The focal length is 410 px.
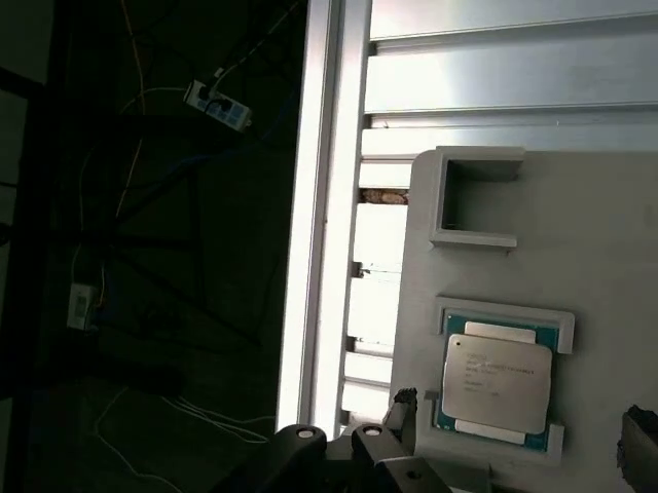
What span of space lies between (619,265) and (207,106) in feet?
3.801

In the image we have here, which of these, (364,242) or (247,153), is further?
(247,153)

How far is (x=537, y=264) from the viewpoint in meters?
0.170

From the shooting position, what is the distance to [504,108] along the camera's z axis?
16.6 cm

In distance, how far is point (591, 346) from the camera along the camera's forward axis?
0.535ft

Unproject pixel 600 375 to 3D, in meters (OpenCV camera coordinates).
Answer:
(0.110, 0.049, 0.162)

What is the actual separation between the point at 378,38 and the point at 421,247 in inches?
3.84

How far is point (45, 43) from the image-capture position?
1224 mm

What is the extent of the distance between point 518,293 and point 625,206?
0.172 ft

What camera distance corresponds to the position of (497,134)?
170 millimetres

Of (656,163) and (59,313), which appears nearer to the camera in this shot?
(656,163)

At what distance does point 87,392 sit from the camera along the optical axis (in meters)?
1.281

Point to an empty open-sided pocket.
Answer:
(475,200)

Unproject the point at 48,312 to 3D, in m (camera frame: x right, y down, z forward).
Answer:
(-0.918, 0.193, 1.331)

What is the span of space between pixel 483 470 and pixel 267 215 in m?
0.958

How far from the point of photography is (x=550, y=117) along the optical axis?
16.4 cm

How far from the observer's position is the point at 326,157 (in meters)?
0.200

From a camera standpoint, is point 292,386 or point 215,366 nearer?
point 292,386
